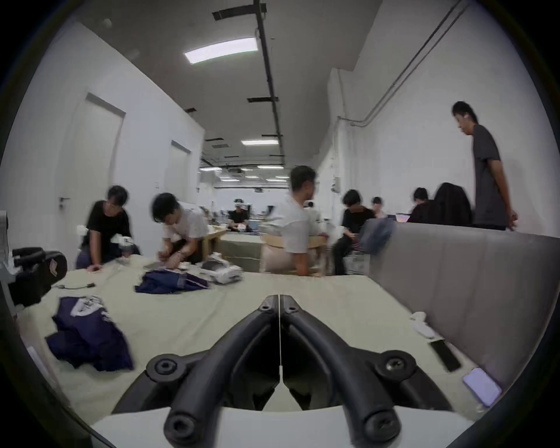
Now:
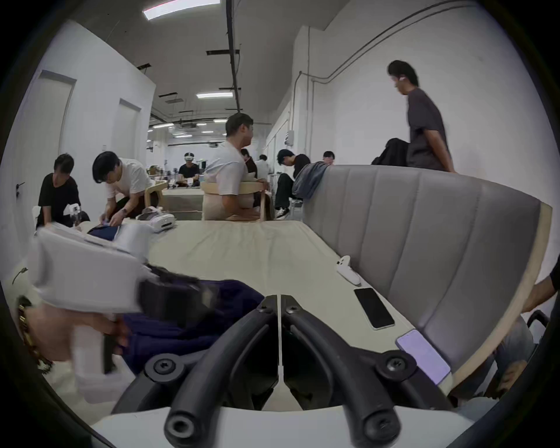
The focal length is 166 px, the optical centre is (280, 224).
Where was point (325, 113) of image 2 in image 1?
[368, 157]
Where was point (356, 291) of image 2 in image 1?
[430, 344]
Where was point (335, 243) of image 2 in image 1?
[406, 300]
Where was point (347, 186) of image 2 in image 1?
[418, 246]
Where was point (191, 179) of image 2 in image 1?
[242, 225]
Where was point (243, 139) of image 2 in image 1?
[306, 195]
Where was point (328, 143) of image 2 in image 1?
[375, 189]
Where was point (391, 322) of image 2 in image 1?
[458, 365]
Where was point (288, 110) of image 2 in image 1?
[330, 156]
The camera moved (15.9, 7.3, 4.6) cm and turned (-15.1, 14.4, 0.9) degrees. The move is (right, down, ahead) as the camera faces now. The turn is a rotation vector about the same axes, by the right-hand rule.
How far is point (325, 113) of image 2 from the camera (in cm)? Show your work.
Match in image 1: (368, 157)
Lens distortion: too large to triangulate
Depth ≈ 321.8 cm
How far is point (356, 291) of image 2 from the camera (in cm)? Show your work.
Match in image 1: (430, 344)
Lens distortion: too large to triangulate
Depth ≈ 44.0 cm
